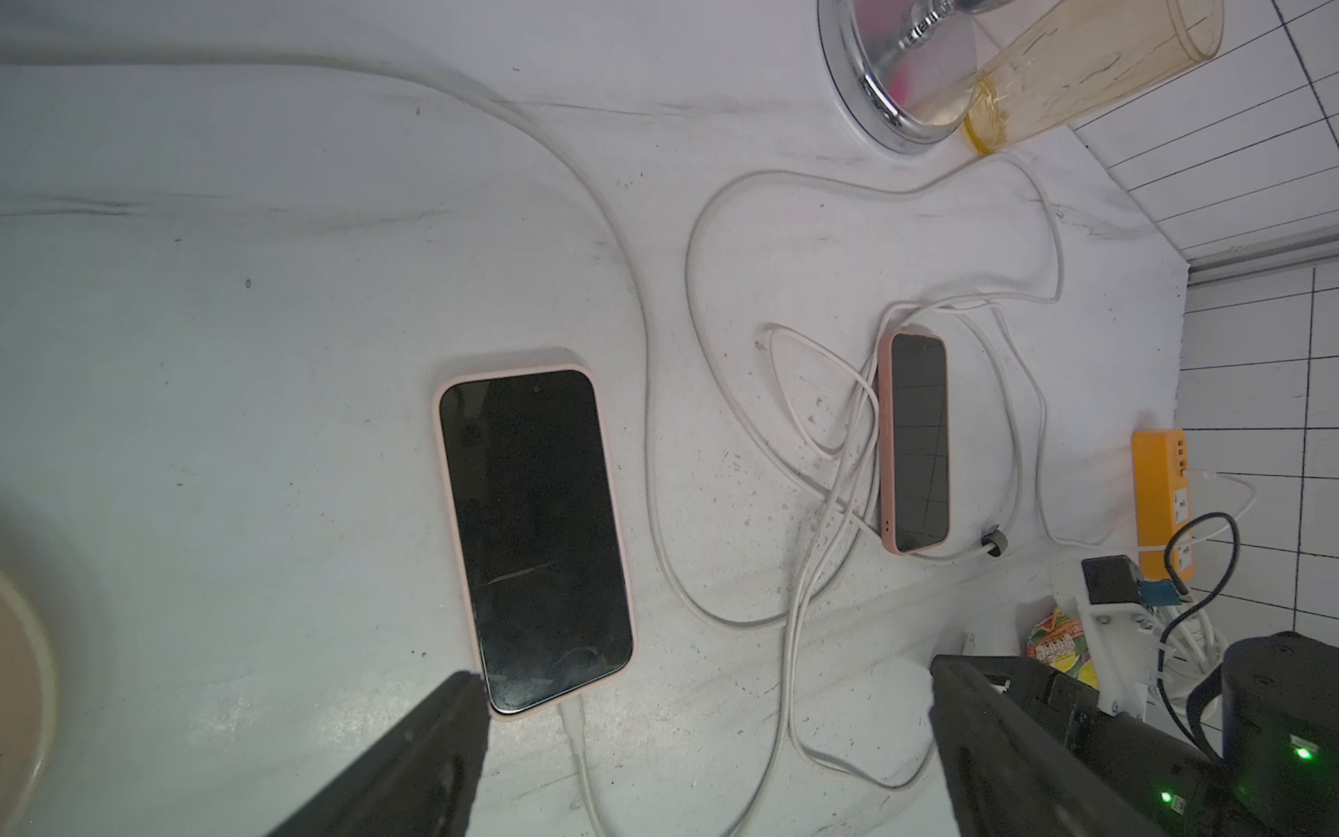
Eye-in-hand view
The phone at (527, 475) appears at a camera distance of 22.6 cm.
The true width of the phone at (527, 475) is 7.6 cm.
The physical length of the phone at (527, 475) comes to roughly 15.2 cm.
